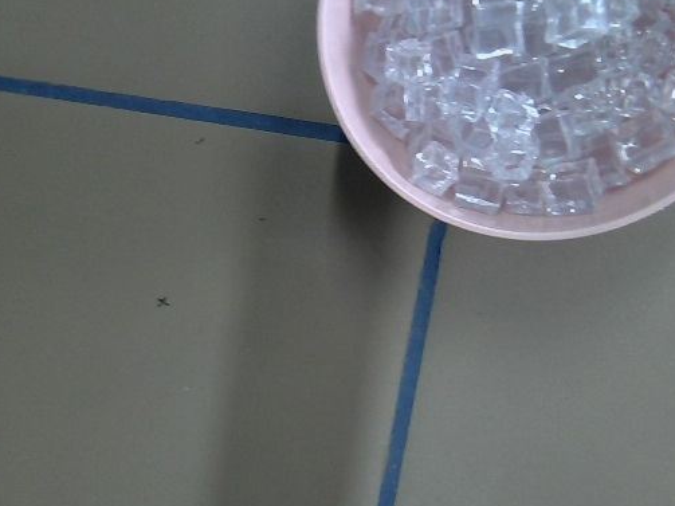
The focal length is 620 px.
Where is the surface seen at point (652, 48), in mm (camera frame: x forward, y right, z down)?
(297, 152, -99)

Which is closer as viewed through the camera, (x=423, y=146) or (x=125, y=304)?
(x=423, y=146)

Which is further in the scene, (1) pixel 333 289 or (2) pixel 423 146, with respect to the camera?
(1) pixel 333 289

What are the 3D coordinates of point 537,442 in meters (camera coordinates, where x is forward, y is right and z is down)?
(0.371, 0.120, 0.114)

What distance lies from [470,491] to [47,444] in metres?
0.283

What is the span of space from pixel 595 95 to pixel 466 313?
144 mm

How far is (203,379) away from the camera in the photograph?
16.00 inches

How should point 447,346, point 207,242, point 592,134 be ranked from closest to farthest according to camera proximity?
point 592,134 < point 447,346 < point 207,242

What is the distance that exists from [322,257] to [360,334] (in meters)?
0.054

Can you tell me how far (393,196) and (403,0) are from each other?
0.375 feet

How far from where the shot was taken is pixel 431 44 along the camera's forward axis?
0.318 meters

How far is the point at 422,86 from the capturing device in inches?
12.60

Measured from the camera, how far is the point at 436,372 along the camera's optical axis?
0.380 meters

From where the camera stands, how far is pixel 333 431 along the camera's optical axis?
1.286 ft

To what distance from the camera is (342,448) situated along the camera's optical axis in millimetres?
391

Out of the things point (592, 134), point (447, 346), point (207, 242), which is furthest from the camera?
point (207, 242)

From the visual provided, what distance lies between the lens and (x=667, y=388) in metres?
0.358

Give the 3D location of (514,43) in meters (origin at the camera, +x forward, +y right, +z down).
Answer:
(0.303, 0.087, -0.103)

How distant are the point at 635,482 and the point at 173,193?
1.099 ft

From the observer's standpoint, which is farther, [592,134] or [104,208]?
[104,208]

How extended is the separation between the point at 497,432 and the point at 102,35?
14.17 inches

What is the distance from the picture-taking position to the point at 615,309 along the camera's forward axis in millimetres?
362

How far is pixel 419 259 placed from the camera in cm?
38.1
